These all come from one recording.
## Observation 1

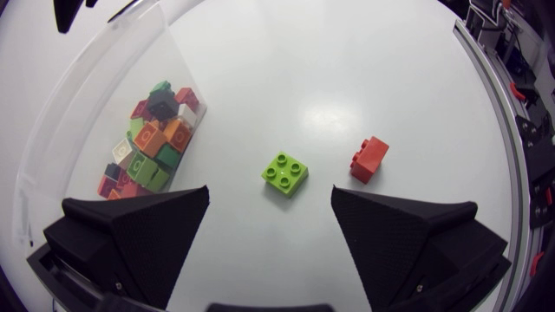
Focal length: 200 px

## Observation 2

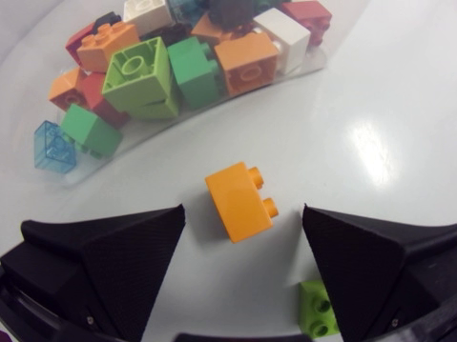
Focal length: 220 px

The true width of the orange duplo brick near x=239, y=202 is 1.9 cm.
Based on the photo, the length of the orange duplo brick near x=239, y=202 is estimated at 3.1 cm.
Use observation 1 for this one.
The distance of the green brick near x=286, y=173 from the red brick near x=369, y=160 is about 7.5 cm.
